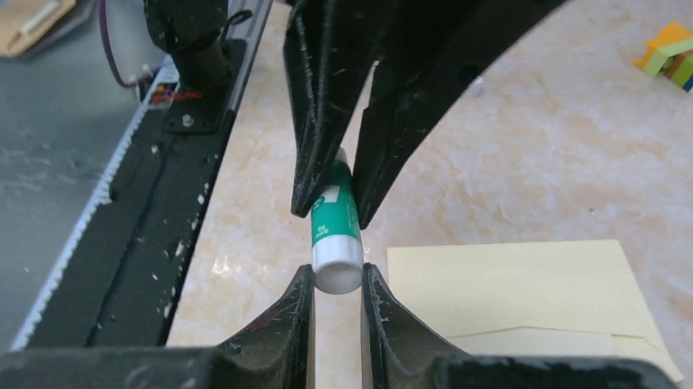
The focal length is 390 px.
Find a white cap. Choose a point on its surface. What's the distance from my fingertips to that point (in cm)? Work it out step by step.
Where the fingertips would meet: pixel (341, 274), depth ≈ 14.9 cm
White cap: pixel (336, 267), depth ≈ 13.5 cm
Forward = object depth - fingertip depth = 13.5 - 14.9 = -1.4 cm
Right of the fingertips ≈ -0.1 cm
Down from the fingertips ≈ -0.4 cm
Distance = √(forward² + right² + down²) = √((-1.4)² + (-0.1)² + (-0.4)²) = 1.5 cm
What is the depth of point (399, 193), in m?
0.417
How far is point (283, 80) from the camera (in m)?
0.538
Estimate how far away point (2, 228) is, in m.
0.408
